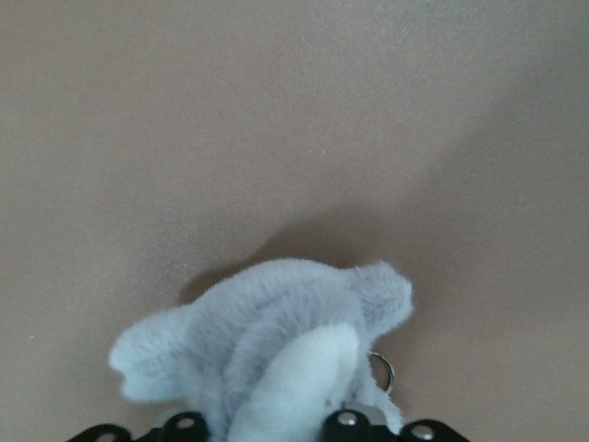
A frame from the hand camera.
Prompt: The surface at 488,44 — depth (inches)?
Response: I'd estimate 5.9 in.

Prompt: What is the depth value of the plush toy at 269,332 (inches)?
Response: Estimated at 5.0 in.

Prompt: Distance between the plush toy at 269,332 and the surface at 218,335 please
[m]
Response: approx 0.018 m

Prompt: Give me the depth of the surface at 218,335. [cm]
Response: Approximately 13.6 cm.

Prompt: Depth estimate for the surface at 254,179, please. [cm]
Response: The surface at 254,179 sits about 17.0 cm away.

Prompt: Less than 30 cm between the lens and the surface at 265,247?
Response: Yes.

